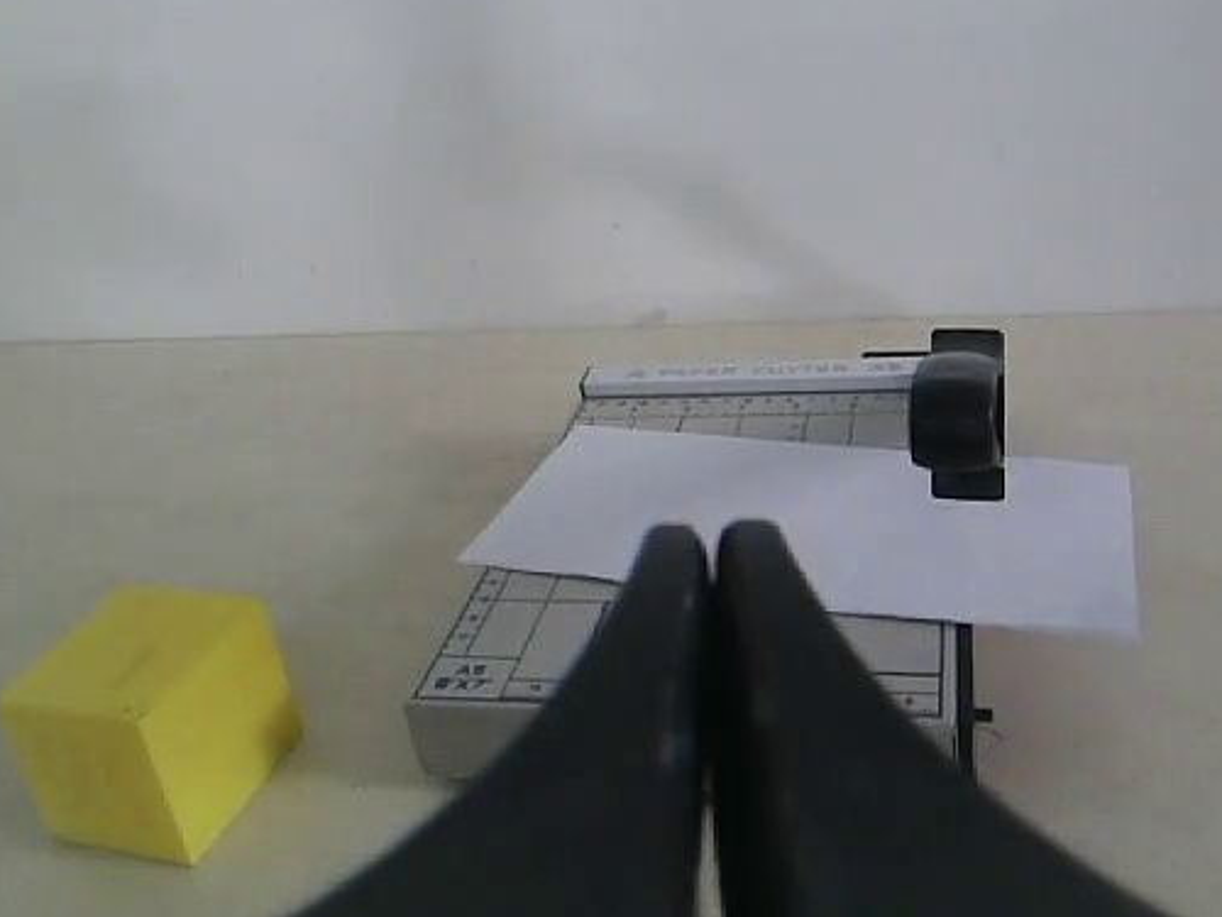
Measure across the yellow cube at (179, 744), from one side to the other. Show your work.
Physical size: about 8.2 cm
Opposite edges: (79, 628), (239, 813)
Size in pixels = sqrt((239 - 79)^2 + (813 - 628)^2) = 245 px
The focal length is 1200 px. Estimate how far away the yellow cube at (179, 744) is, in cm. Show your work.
Distance from the camera = focal length * physical size / size in pixels = 1200 * 8.2 / 245 = 40.2 cm
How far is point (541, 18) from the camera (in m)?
0.670
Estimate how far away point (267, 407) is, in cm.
71.1
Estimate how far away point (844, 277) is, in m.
0.705
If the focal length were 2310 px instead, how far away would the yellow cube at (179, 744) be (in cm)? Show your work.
Distance from the camera = focal length * physical size / size in pixels = 2310 * 8.2 / 245 = 77.3 cm
